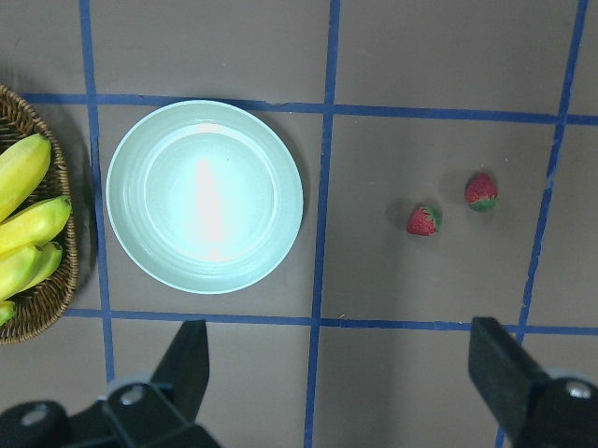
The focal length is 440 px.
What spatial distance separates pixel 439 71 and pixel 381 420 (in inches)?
16.03

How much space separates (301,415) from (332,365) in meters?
0.078

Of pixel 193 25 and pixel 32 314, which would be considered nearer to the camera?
pixel 193 25

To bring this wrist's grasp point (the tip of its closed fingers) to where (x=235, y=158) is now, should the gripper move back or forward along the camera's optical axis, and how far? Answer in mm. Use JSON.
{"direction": "forward", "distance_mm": 284}

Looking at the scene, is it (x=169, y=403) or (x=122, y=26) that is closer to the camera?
(x=169, y=403)

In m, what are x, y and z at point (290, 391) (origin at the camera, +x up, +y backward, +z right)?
(-0.202, -0.522, -0.020)

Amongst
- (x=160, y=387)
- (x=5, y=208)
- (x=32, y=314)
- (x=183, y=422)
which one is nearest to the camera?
(x=183, y=422)

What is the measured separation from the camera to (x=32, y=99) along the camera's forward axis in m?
0.434

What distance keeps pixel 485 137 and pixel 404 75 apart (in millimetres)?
106

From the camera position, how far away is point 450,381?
521mm

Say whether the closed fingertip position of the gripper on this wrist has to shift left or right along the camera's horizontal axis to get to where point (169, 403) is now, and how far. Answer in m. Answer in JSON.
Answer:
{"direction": "left", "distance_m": 0.043}

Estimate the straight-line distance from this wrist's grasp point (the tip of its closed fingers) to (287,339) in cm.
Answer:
36.0

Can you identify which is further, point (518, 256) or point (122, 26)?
point (518, 256)

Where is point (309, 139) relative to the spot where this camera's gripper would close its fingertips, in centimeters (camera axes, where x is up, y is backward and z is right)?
(12.3, -28.8, -0.8)

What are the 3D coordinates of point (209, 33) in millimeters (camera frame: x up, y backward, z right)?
(183, -421, -93)

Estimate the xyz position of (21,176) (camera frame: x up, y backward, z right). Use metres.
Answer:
(0.041, -0.389, -0.255)

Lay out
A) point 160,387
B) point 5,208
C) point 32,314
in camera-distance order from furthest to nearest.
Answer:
point 32,314 > point 5,208 > point 160,387

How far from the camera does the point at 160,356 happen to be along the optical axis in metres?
0.508

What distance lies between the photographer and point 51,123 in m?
0.440

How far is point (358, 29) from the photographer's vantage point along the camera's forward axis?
0.421 meters

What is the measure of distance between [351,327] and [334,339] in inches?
0.96

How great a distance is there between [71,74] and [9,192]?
0.131 meters

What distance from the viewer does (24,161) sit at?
0.389 meters

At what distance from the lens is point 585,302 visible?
0.497 m

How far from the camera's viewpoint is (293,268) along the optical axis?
0.482 metres

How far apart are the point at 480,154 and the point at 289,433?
397 mm

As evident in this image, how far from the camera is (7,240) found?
40.7 cm
